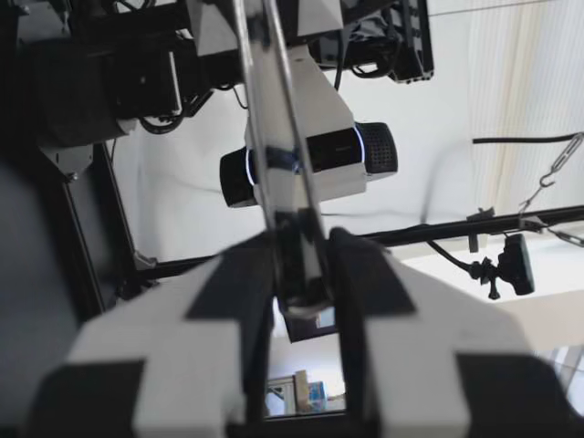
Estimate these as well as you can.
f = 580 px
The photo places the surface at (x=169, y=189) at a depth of 109.5 centimetres.
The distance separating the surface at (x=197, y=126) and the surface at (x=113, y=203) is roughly 28.6 centimetres.
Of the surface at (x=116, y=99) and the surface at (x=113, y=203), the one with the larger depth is the surface at (x=113, y=203).
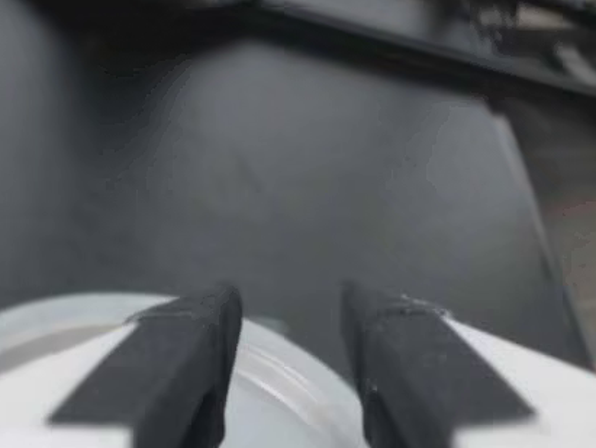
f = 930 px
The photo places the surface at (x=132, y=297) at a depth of 49.3 centimetres.
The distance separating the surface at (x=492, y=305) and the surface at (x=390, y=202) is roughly 10.0 centimetres.
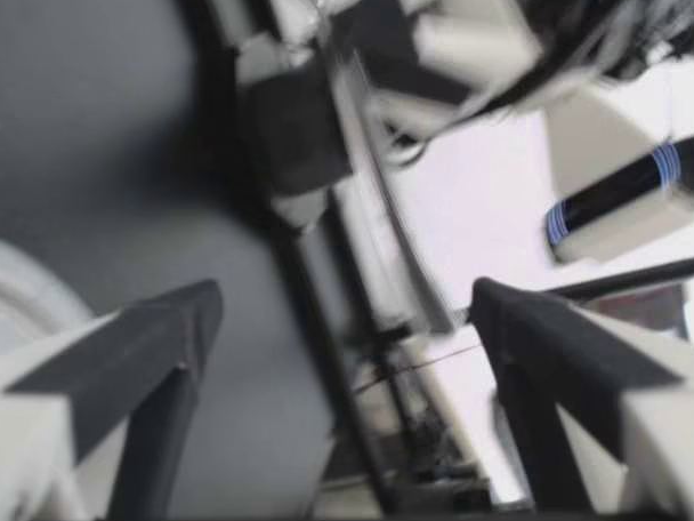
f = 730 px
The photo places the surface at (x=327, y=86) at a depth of 70.1 centimetres.
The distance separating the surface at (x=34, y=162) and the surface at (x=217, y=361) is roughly 21.6 centimetres.
